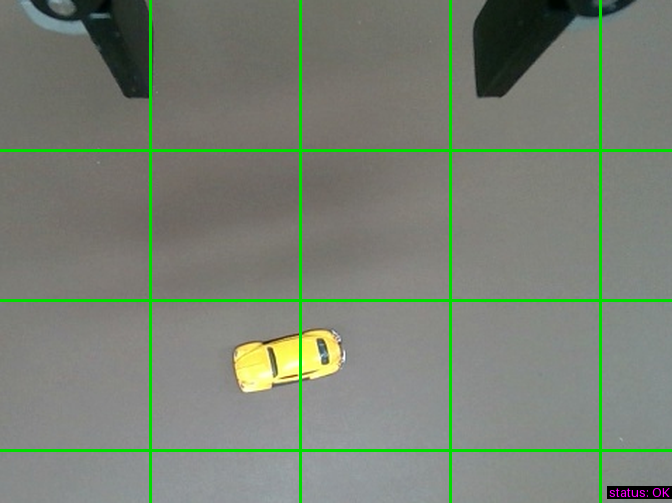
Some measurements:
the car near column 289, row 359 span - 11.0 cm
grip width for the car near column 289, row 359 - 4.4 cm
